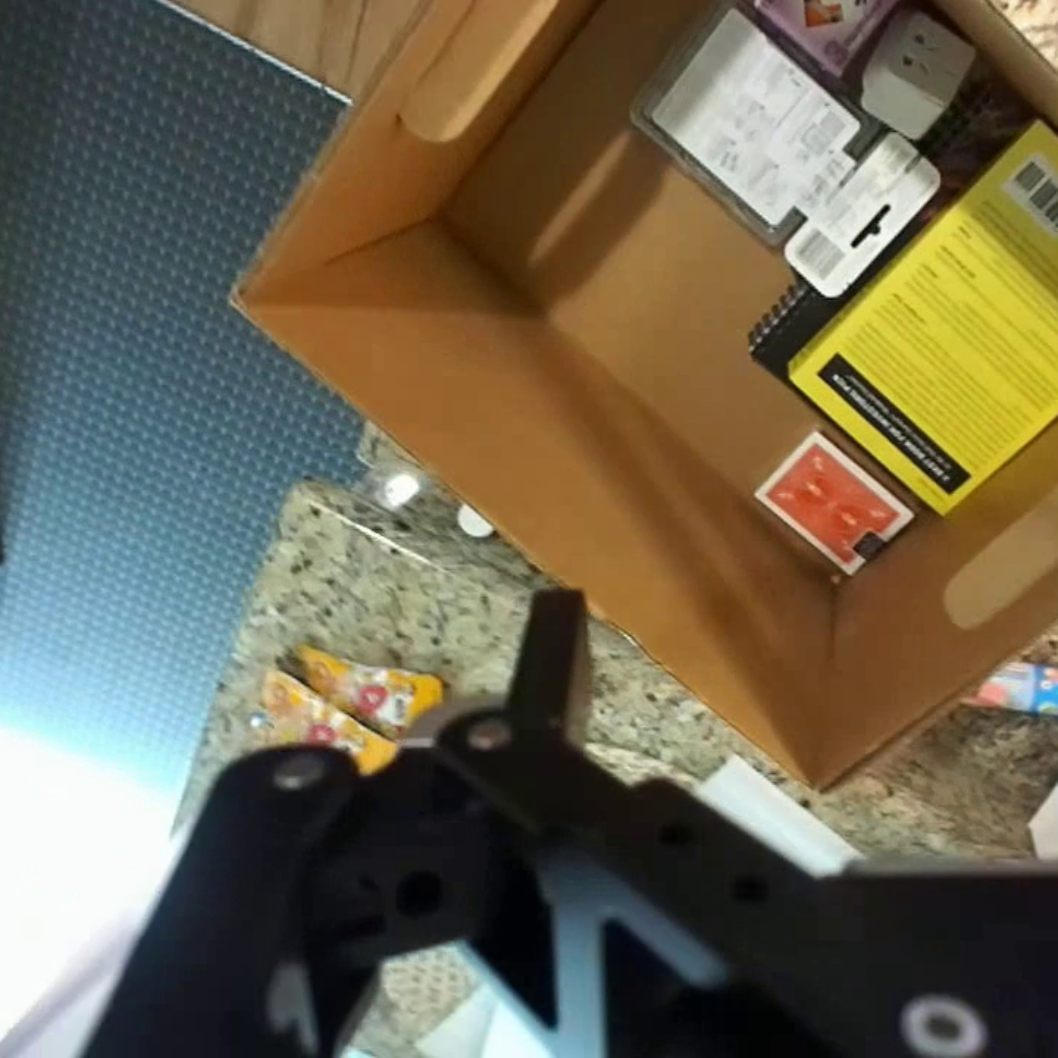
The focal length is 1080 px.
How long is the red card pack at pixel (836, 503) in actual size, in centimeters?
9.2

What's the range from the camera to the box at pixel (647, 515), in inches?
25.7

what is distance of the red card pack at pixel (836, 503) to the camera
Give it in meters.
0.747

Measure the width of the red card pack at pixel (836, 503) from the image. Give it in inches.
2.6

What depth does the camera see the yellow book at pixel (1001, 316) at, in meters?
0.653

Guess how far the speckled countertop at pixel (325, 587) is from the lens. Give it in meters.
0.742

